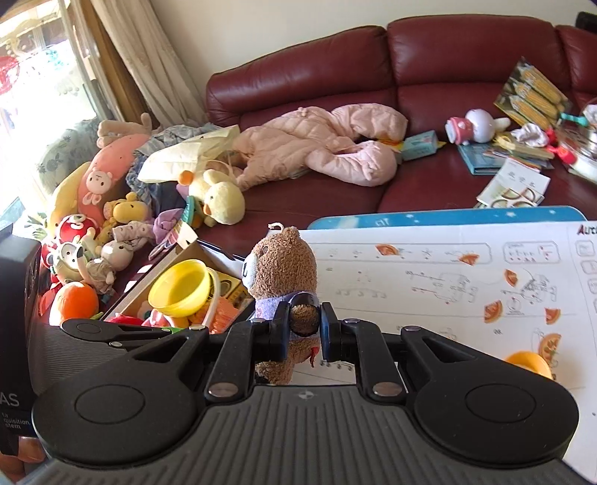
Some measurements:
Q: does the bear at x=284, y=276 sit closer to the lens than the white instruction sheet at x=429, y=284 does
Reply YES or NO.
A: YES
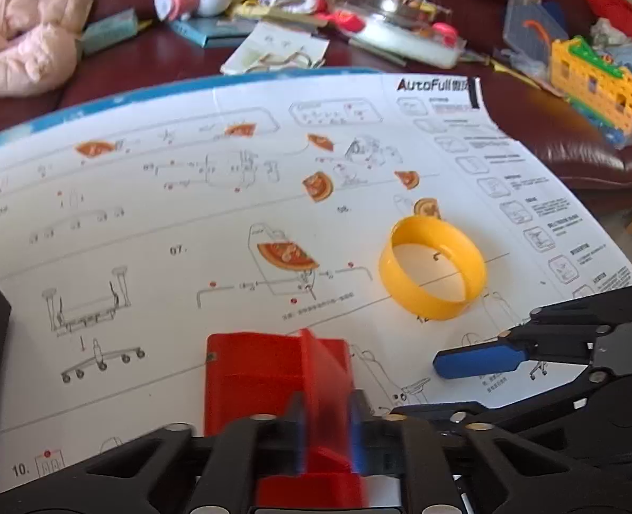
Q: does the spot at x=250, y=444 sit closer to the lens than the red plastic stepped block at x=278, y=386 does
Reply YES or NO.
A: YES
